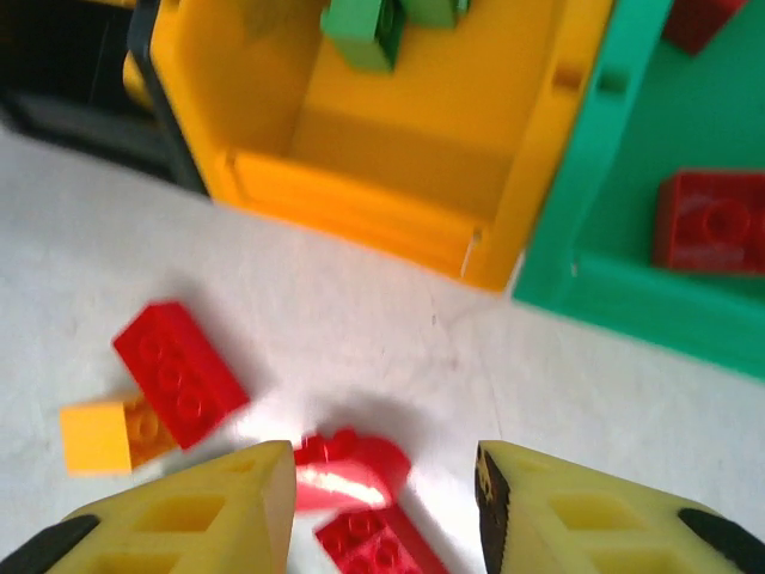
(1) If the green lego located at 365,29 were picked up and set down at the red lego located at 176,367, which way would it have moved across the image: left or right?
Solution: left
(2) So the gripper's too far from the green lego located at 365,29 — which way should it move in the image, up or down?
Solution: up
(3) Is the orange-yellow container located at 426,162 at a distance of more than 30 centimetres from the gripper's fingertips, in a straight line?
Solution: No.
